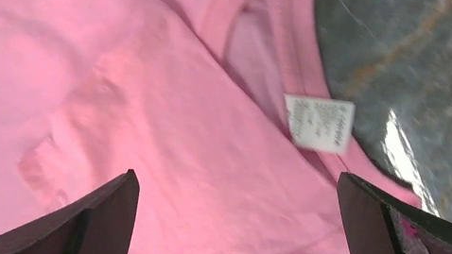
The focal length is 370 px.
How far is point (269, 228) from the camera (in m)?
0.241
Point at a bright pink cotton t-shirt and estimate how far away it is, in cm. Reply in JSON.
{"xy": [121, 37], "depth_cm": 24.4}
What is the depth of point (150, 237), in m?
0.262
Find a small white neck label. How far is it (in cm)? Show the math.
Location: (321, 124)
Edge pixels: (289, 120), (351, 128)
Span in pixels = sqrt((351 - 289)**2 + (128 - 120)**2) = 63 px
True span ~ 3.7 cm
Distance = focal length * true span / span in pixels = 370 * 3.7 / 63 = 21.7 cm
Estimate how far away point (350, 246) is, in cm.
13.5
